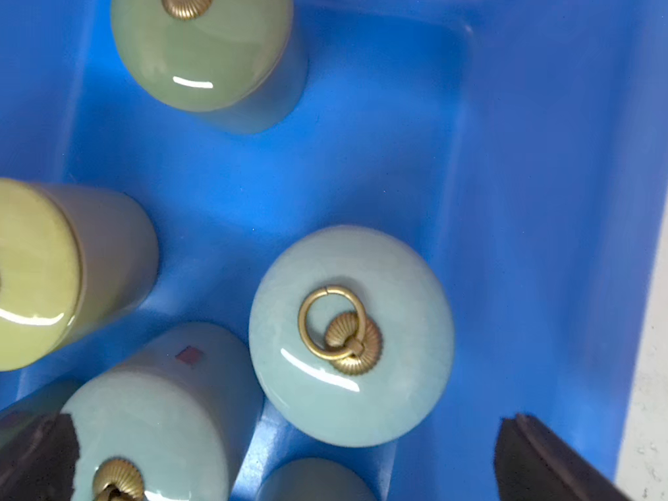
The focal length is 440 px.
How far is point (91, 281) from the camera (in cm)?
20.2
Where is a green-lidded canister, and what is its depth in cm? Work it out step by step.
Pixel: (207, 39)
Opposite edges: (115, 42), (293, 6)
Span in the image = sqrt((293 - 115)^2 + (42 - 6)^2) = 182 px
Physical span: about 7.8 cm
Depth = focal length * physical span / span in the image = 440 * 7.8 / 182 = 18.9 cm
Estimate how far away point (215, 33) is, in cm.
18.3
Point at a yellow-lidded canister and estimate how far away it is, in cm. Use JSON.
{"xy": [35, 262], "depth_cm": 18.8}
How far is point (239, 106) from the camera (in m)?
0.202
